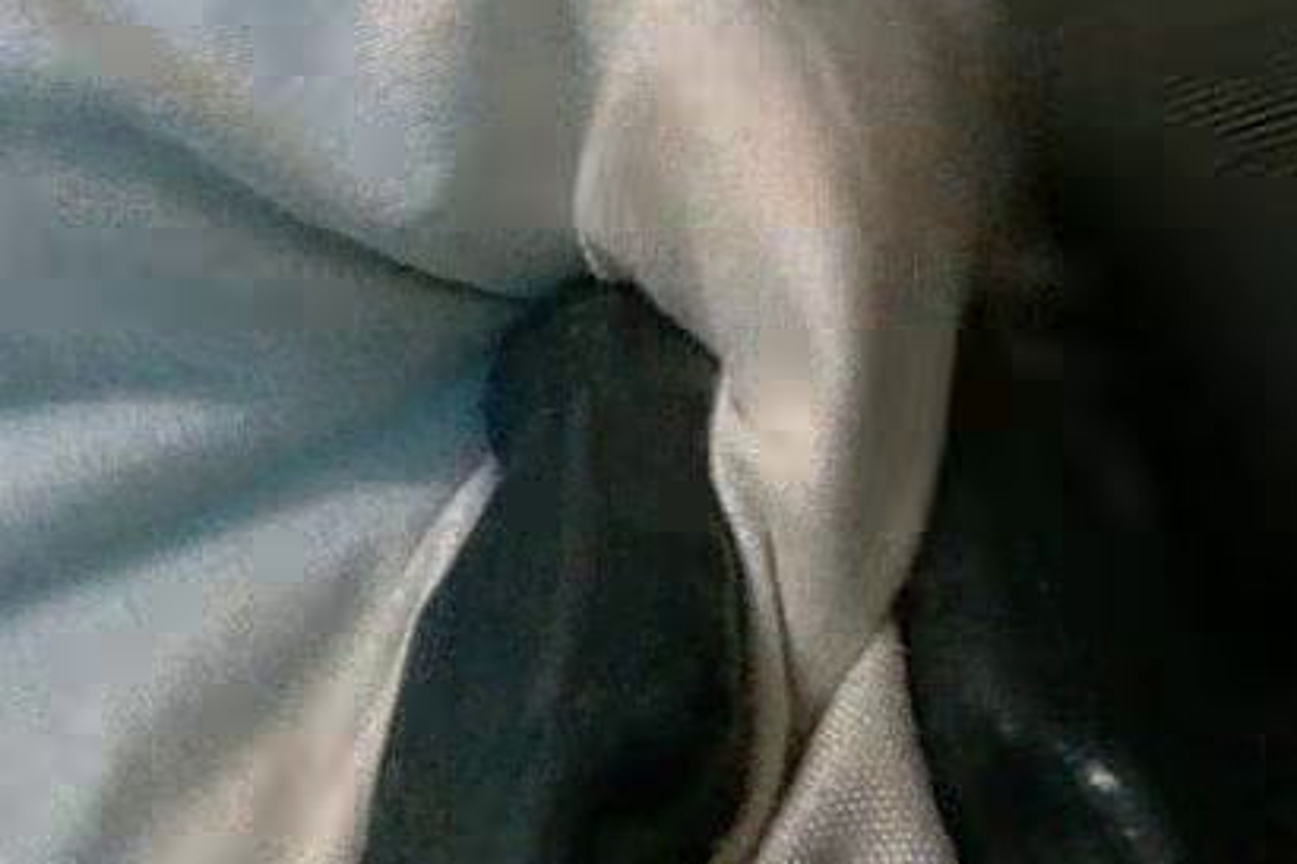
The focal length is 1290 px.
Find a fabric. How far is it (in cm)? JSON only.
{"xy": [570, 723], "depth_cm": 5.7}
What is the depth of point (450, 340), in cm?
8.8
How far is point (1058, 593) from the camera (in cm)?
6.1
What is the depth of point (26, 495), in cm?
8.9
